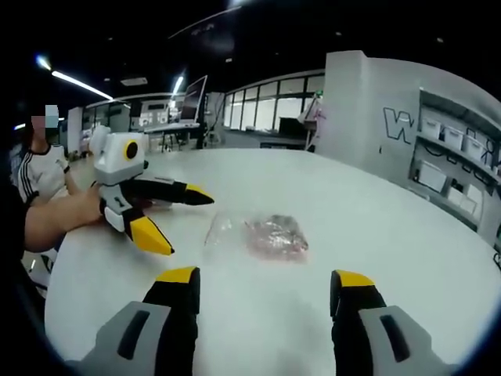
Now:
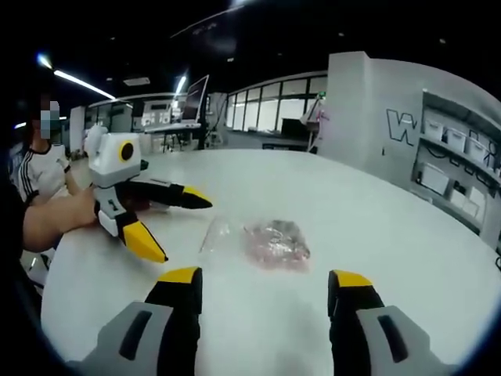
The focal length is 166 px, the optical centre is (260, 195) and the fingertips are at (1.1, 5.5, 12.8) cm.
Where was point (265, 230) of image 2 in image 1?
[265, 224]
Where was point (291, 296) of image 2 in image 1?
[291, 291]
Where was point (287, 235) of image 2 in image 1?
[286, 228]
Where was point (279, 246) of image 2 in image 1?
[279, 239]
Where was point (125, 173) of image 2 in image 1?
[129, 171]
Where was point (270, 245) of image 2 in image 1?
[270, 238]
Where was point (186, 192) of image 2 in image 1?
[189, 189]
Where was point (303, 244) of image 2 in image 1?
[301, 237]
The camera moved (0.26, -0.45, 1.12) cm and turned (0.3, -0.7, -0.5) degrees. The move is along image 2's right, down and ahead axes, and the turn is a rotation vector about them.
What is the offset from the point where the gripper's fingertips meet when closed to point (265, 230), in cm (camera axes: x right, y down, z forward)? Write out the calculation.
Same point in image 1: (265, 224)
Lens distortion: small
With the camera's turn undone = (265, 224) rotated by (-0.3, 0.7, 0.5) degrees = (267, 225)
Shift in y = 225 - 230 = -5 px, too small to triangulate
Estimated depth ≈ 21.6 cm
Right of the camera ≈ 0.7 cm
Down from the camera ≈ 4.7 cm
From the fingertips = (right, down, depth) - fingertips = (0.7, 4.7, 21.6) - (1.1, 5.5, 12.8) = (-0.4, -0.8, 8.8) cm
Would closing now pinch that exact spot? no
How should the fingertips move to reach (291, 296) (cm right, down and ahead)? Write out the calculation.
Same point in image 1: (291, 291)
Lens distortion: too large to triangulate
Estimated depth ≈ 13.8 cm
Right of the camera ≈ 3.0 cm
Down from the camera ≈ 9.8 cm
From the fingertips = (right, down, depth) - fingertips = (3.0, 9.8, 13.8) - (1.1, 5.5, 12.8) = (1.9, 4.3, 1.0) cm
Would closing now pinch that exact spot? no
